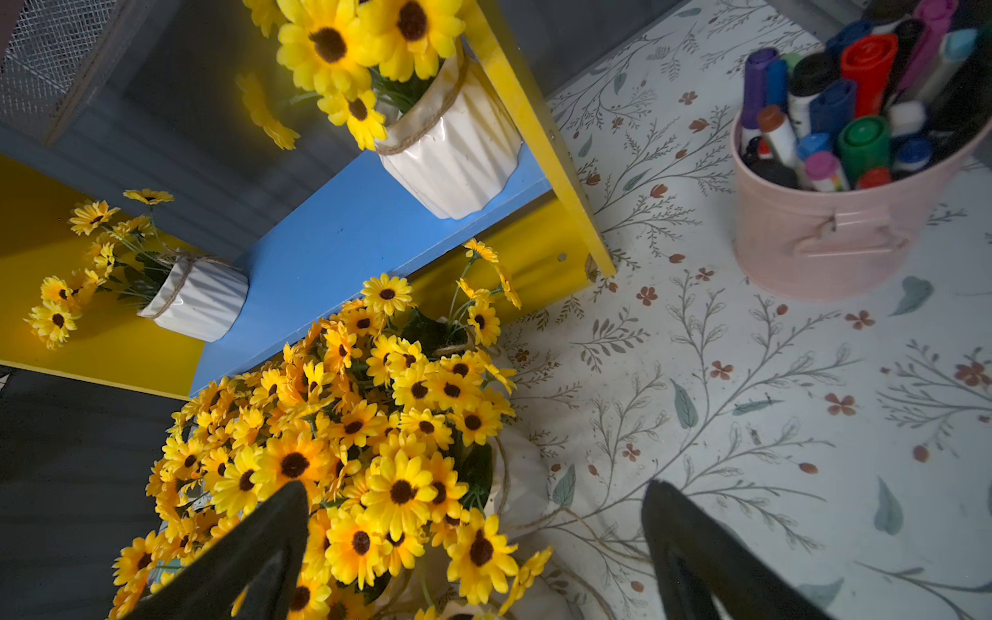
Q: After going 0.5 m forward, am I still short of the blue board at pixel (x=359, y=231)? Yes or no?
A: No.
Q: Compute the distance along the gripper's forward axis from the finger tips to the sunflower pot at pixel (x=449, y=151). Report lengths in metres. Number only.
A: 0.174
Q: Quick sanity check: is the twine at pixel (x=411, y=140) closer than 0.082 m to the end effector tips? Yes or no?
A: No.
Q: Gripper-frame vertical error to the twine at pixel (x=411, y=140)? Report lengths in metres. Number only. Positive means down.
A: -0.076
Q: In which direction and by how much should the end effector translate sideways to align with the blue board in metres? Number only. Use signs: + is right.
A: -0.125
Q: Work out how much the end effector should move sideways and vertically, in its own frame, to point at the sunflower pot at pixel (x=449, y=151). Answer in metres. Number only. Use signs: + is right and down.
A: [-0.022, -0.070]
